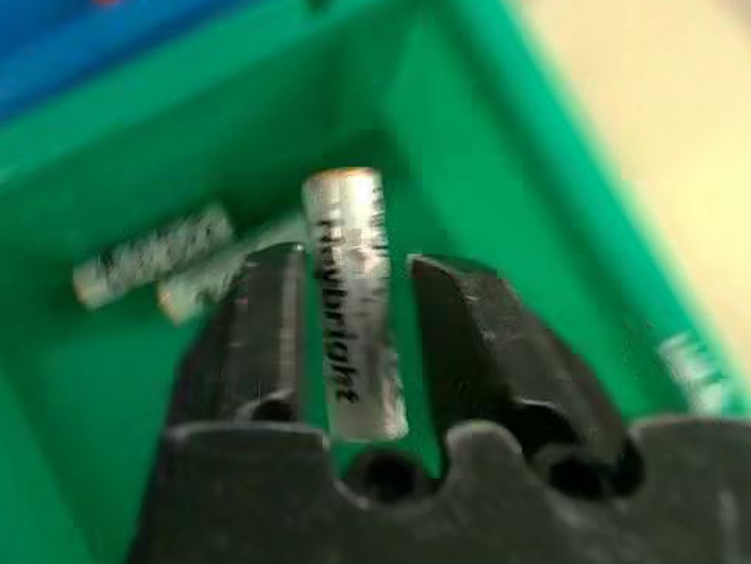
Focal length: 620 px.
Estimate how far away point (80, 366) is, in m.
0.18
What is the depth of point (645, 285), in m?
0.12
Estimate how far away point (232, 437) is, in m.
0.07
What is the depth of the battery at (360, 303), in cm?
12.0
